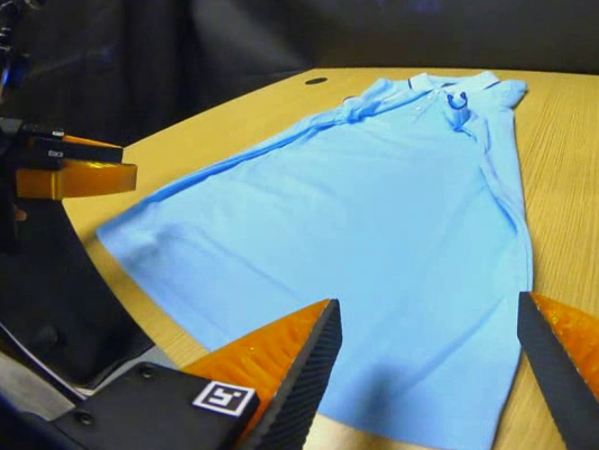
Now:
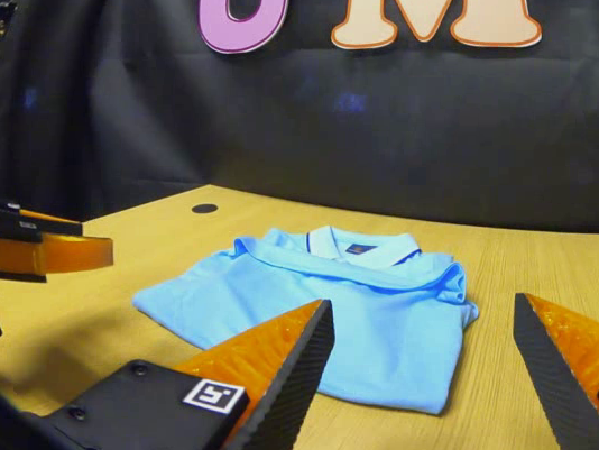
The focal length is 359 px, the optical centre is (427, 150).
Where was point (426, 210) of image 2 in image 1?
[508, 60]
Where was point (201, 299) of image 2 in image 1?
[331, 119]
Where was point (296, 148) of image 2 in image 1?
[393, 24]
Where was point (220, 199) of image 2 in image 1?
[327, 74]
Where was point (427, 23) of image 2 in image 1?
out of view
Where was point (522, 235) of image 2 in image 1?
[585, 78]
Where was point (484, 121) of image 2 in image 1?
out of view
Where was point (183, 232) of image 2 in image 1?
[303, 94]
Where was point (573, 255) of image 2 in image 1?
out of view
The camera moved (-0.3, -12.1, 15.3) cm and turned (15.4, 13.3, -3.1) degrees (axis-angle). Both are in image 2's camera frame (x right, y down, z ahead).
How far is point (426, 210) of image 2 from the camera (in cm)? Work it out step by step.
In image 1: (508, 60)
Lens distortion: too large to triangulate
Estimated depth ≈ 64.1 cm
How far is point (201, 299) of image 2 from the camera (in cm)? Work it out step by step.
In image 1: (331, 119)
Lens distortion: too large to triangulate
Estimated depth ≈ 31.4 cm
